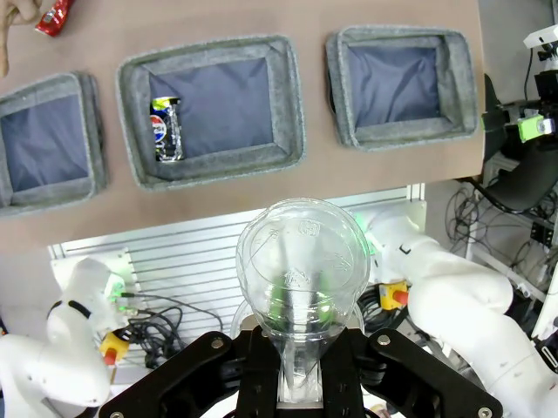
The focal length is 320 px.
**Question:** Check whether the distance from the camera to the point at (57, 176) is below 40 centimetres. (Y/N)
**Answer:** N

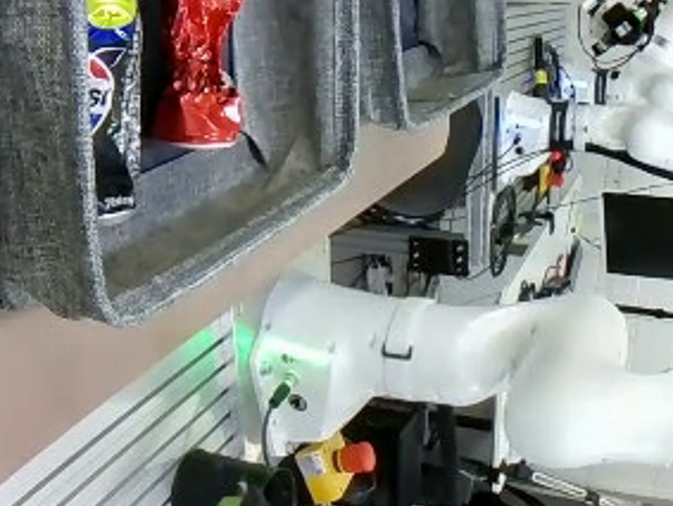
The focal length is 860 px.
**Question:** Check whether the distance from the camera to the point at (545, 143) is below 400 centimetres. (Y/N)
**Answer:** Y

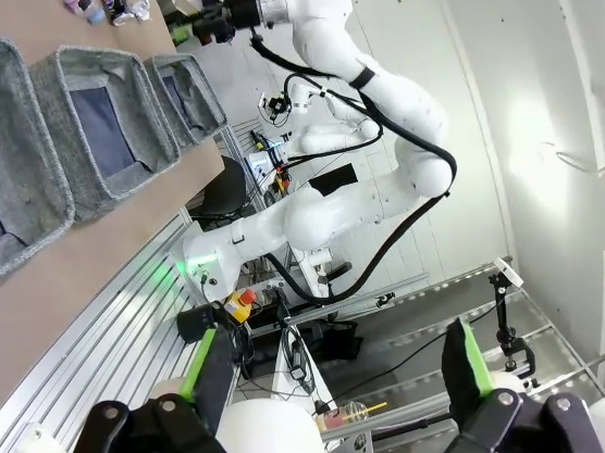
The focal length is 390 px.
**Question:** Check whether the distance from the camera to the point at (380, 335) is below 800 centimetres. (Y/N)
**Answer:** Y

